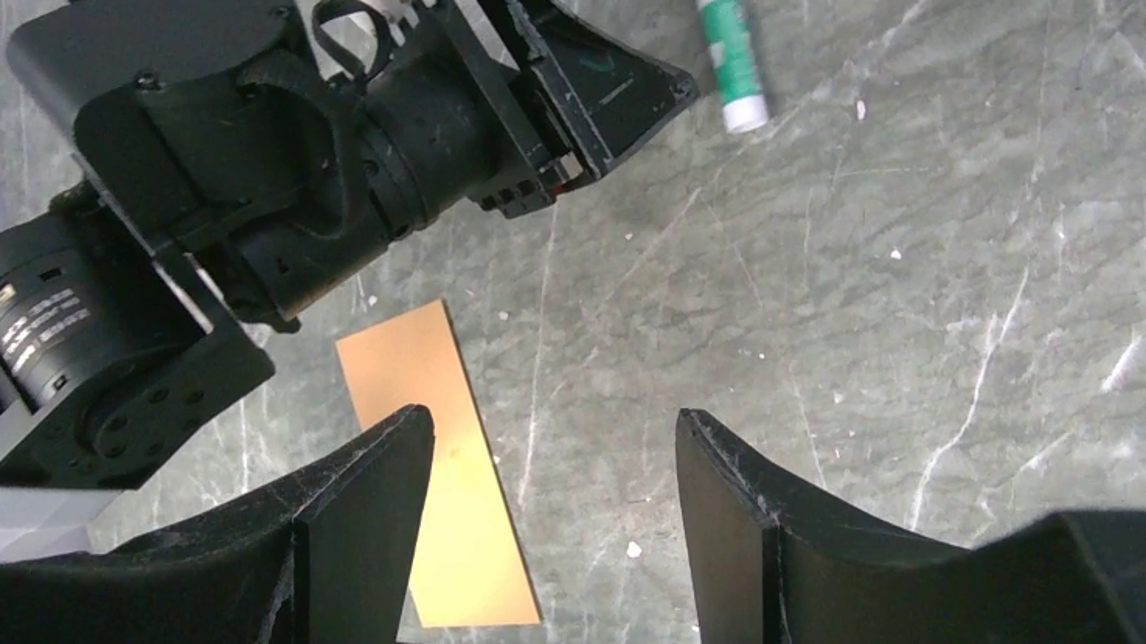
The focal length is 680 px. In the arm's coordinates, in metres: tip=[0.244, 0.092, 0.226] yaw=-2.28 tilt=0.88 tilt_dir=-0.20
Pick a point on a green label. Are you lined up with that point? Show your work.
Green label: pixel (725, 24)
Where the gripper would land if it went straight down: (796, 321)
Offset right in the picture ≈ -0.032 m
Offset up in the picture ≈ 0.140 m
Picture right, in the arm's axes = (cos(yaw), sin(yaw)) = (cos(-2.28), sin(-2.28)) = (-0.651, -0.759)
Picture up, in the arm's axes = (-sin(yaw), cos(yaw)) = (0.759, -0.651)
Move = offset right × picture right + offset up × picture up = -0.032 × (-0.651, -0.759) + 0.140 × (0.759, -0.651) = (0.127, -0.067) m
Goal = tip + move = (0.244, 0.092) + (0.127, -0.067) = (0.371, 0.025) m
Distance to move = √(0.127² + (-0.067)²) = 0.144 m
Lined up (within 0.02 m)? 0.144 ≥ 0.02, so no
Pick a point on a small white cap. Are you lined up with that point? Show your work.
Small white cap: pixel (744, 112)
Where the gripper would land if it went straight down: (796, 321)
Offset right in the picture ≈ -0.024 m
Offset up in the picture ≈ 0.100 m
Picture right, in the arm's axes = (cos(yaw), sin(yaw)) = (cos(-2.28), sin(-2.28)) = (-0.651, -0.759)
Picture up, in the arm's axes = (-sin(yaw), cos(yaw)) = (0.759, -0.651)
Move = offset right × picture right + offset up × picture up = -0.024 × (-0.651, -0.759) + 0.100 × (0.759, -0.651) = (0.092, -0.047) m
Goal = tip + move = (0.244, 0.092) + (0.092, -0.047) = (0.336, 0.045) m
Distance to move = √(0.092² + (-0.047)²) = 0.103 m
Lined up (within 0.02 m)? 0.103 ≥ 0.02, so no
